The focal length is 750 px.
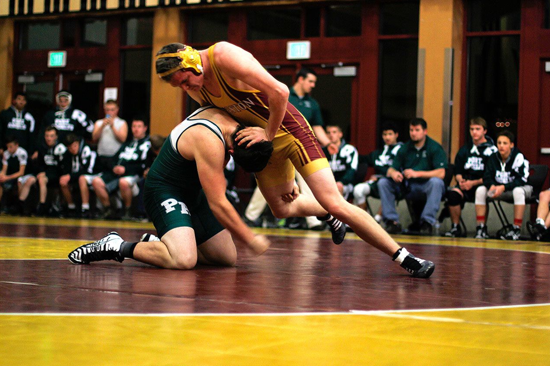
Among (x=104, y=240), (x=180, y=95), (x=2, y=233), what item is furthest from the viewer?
(x=180, y=95)

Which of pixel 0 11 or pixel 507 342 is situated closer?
pixel 507 342

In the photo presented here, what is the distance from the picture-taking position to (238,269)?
4.42m

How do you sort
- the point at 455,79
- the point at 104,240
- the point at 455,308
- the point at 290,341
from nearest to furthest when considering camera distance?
the point at 290,341 < the point at 455,308 < the point at 104,240 < the point at 455,79

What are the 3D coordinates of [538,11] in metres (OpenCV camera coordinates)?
(3.37, -2.20, 9.66)

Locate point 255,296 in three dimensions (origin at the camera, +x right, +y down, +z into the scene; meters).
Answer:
(-0.09, 0.49, 3.24)

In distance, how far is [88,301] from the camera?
296 centimetres

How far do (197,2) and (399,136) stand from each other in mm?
3788

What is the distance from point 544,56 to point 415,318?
7.78 metres

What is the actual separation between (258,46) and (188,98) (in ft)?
4.77

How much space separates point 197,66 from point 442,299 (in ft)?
5.46

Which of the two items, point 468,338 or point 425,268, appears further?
point 425,268

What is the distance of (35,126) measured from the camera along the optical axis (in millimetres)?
13308

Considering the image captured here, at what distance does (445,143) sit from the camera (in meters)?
9.93

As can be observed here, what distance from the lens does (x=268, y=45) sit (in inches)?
451

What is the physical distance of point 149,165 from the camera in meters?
10.4

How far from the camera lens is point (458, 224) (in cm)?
885

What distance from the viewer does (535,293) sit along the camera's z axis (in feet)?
12.0

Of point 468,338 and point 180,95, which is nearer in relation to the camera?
point 468,338

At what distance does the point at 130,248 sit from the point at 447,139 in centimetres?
650

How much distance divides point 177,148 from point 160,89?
8.10 meters

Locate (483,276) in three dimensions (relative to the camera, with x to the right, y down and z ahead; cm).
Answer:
(120, 54, 434)

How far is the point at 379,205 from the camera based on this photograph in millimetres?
10228
